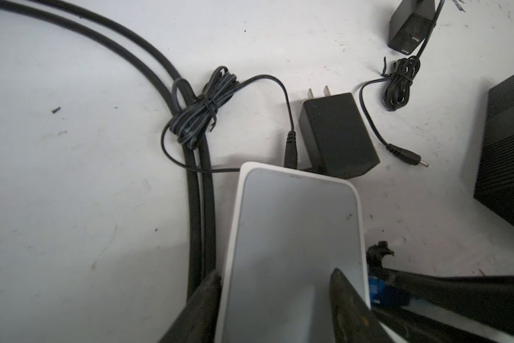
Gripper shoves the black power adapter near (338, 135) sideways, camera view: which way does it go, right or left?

Right.

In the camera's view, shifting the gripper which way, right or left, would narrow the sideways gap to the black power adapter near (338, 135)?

Right.

